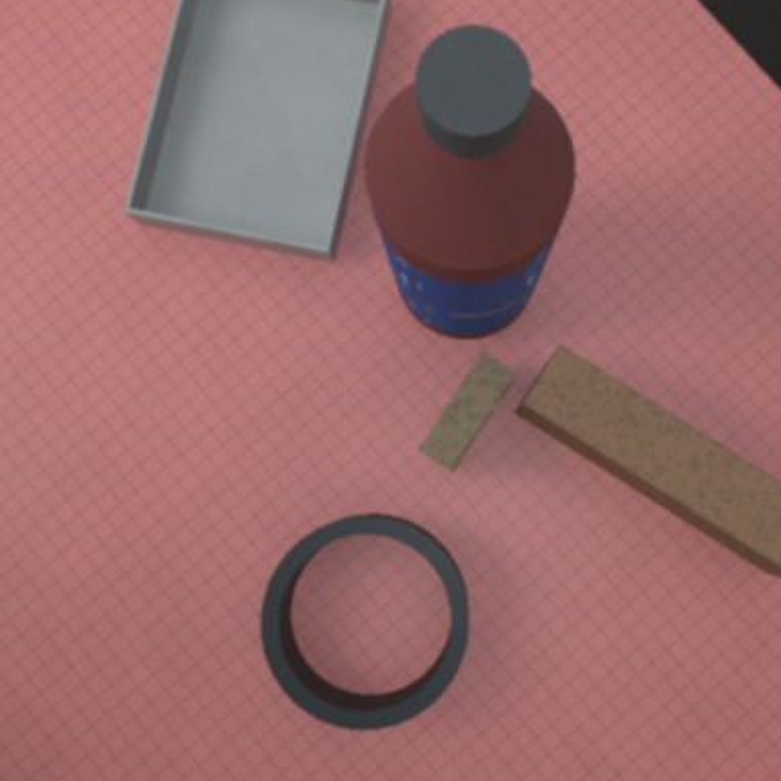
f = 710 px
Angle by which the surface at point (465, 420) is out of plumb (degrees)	90
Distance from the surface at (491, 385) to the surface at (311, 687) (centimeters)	15.5
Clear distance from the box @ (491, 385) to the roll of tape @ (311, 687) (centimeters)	3.0
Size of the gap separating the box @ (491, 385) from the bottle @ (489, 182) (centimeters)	1.3
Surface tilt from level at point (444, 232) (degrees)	57
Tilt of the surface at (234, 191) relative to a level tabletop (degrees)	0
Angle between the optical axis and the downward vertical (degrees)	9
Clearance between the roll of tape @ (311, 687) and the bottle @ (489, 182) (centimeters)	9.0
